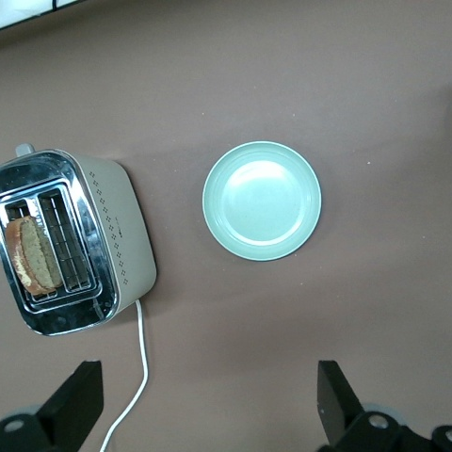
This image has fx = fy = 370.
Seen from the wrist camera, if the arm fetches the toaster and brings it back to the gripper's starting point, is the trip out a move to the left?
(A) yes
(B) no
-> (A) yes
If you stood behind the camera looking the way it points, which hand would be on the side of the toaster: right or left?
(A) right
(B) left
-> (B) left
